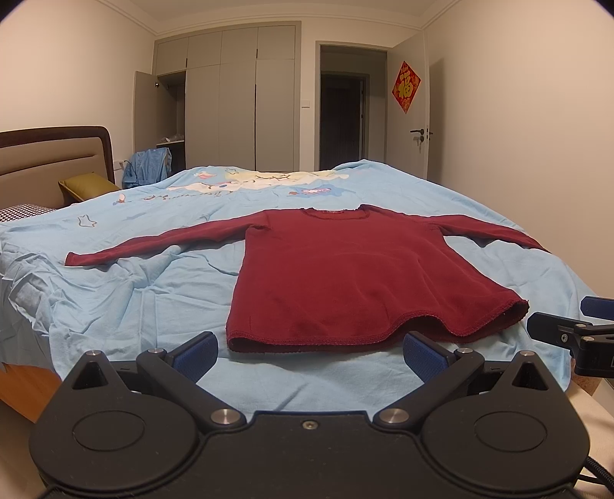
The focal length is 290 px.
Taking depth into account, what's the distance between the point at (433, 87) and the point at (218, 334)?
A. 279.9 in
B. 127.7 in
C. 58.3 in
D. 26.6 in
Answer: B.
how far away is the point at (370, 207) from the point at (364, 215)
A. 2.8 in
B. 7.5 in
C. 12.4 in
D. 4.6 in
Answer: A.
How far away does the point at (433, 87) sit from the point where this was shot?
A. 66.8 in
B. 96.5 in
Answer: B.
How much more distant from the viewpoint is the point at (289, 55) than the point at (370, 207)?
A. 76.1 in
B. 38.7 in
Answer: A.
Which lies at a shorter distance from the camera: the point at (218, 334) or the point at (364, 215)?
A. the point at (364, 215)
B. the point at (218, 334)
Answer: B.
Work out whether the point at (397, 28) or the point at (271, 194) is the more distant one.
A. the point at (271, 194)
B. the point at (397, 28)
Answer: B.
